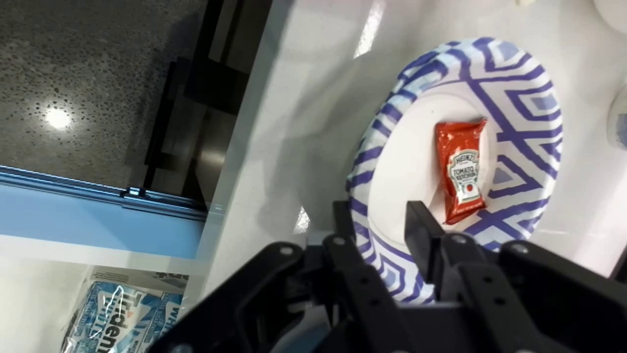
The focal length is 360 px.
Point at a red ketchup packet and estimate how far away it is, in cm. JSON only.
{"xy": [456, 134], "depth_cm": 21.1}
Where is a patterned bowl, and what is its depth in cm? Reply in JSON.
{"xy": [475, 79], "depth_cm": 18.6}
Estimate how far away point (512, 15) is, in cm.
22.1
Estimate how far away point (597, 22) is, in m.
0.25
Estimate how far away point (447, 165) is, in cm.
21.5
